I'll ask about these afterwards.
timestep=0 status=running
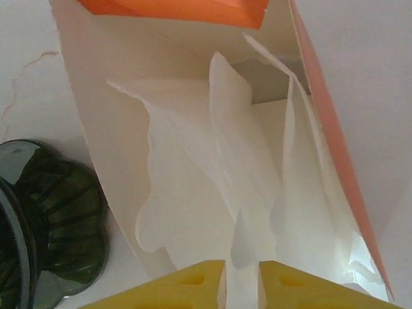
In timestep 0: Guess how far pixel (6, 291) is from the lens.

Depth: 19.4 centimetres.

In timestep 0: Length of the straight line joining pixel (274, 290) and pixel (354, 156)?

~13.8 centimetres

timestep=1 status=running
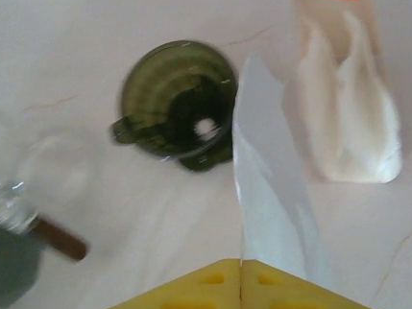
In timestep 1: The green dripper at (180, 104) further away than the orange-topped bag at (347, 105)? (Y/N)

Y.

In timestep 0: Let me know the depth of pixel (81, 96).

About 9.1 centimetres from the camera.

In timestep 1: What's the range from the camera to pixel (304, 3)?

It's 26.5 centimetres away.

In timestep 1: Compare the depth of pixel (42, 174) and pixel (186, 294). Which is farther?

Pixel (42, 174).

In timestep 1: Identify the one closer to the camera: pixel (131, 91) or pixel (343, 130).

Going with pixel (343, 130).

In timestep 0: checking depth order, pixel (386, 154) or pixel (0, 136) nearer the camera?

Pixel (386, 154) is closer to the camera.

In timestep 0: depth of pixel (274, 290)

Pixel (274, 290) sits about 7.5 centimetres away.

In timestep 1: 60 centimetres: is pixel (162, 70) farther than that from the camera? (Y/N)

N.

